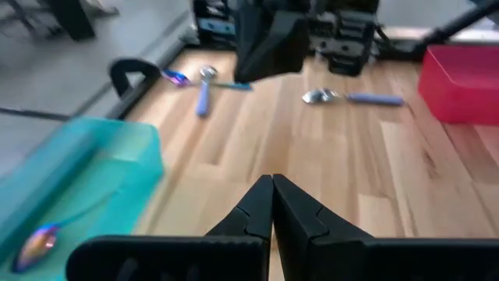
<question>Would the rainbow spoon near x=39, y=245 need a longer hook than the lavender handle near x=203, y=98 to pull it in to the camera? Format: JSON</question>
<answer>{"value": "no"}</answer>
<question>If I crop the image to keep only what lies right of the gripper, will the lavender handle near x=203, y=98 still be in the crop? Format: JSON</question>
<answer>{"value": "no"}</answer>
<question>If the rainbow spoon near x=39, y=245 and the lavender handle near x=203, y=98 got mixed up and traded places, where would the rainbow spoon near x=39, y=245 sit relative to the lavender handle near x=203, y=98 afterward, left or right? Format: JSON</question>
<answer>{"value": "right"}</answer>
